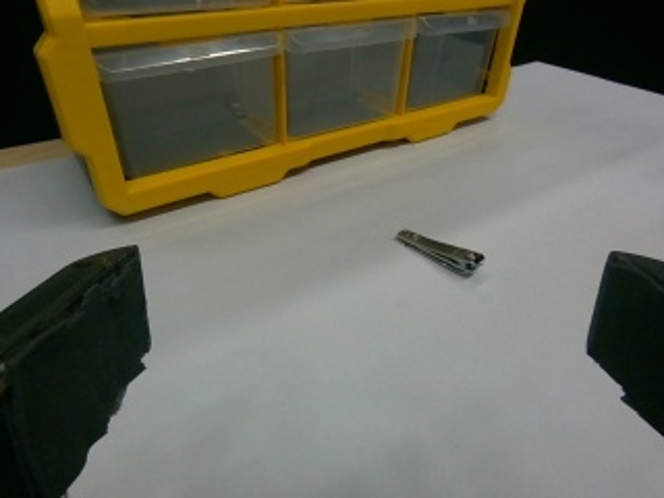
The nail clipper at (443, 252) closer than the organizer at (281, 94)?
yes
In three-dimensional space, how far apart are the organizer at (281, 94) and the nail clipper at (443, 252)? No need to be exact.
around 6 inches
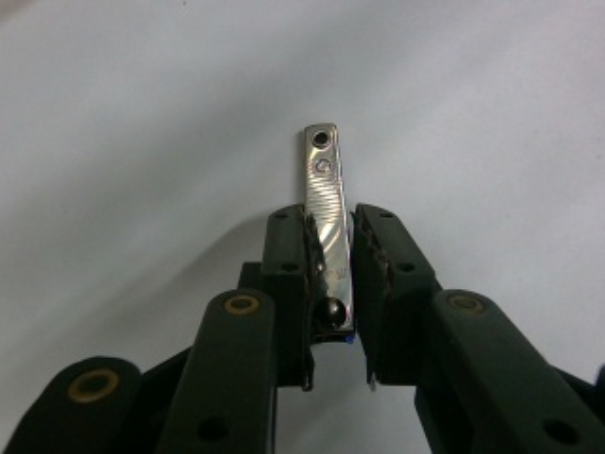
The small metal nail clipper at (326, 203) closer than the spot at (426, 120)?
yes
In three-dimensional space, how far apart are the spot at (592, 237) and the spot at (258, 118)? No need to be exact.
around 4 inches
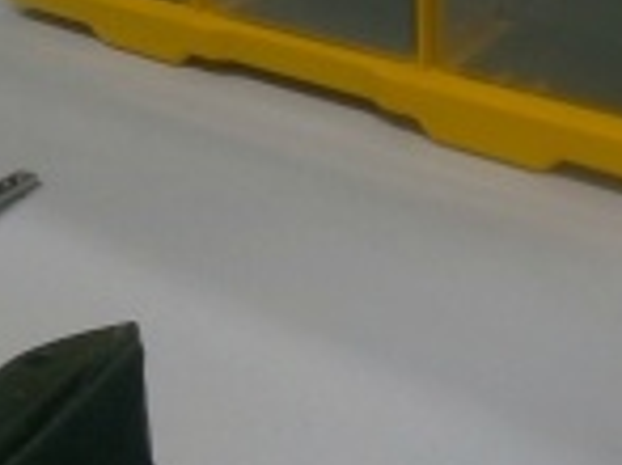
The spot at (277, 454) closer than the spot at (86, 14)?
yes
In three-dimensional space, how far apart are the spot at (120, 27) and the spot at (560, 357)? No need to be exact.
around 11 inches
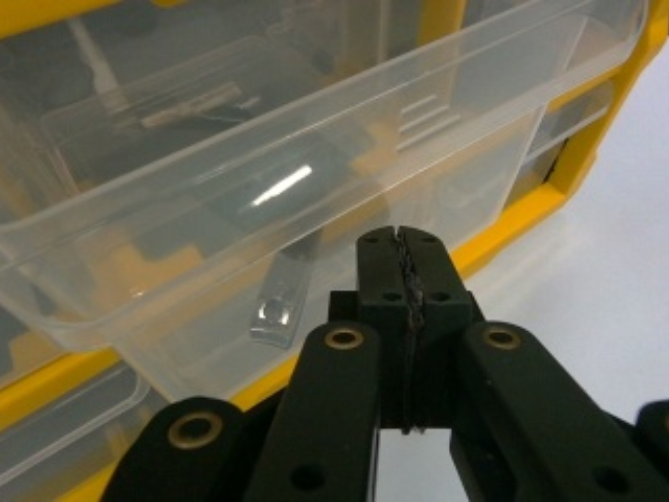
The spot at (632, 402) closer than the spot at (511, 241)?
yes
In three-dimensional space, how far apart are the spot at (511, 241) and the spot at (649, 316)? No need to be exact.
around 4 inches
